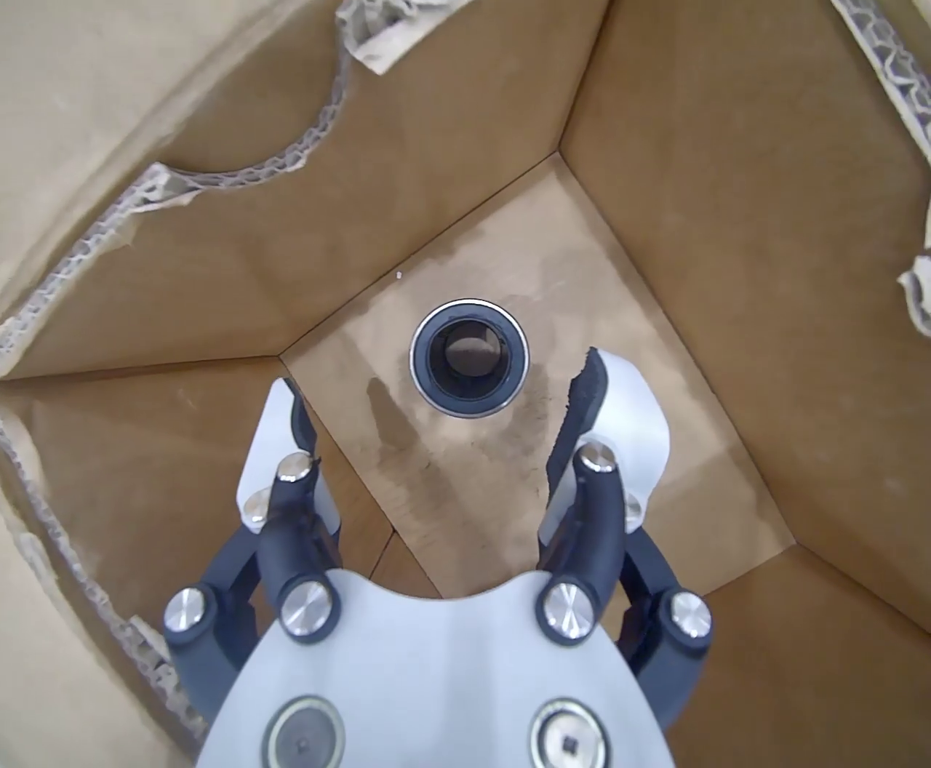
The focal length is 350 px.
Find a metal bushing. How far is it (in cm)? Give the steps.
Location: (470, 356)
Edge pixels: (409, 358), (529, 358)
Span in the image = 529 - 409 = 120 px
Physical span: about 5.0 cm
Depth = focal length * physical span / span in the image = 350 * 5.0 / 120 = 14.6 cm
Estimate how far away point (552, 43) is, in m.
0.105
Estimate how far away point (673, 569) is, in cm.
21.2
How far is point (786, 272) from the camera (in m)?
0.104
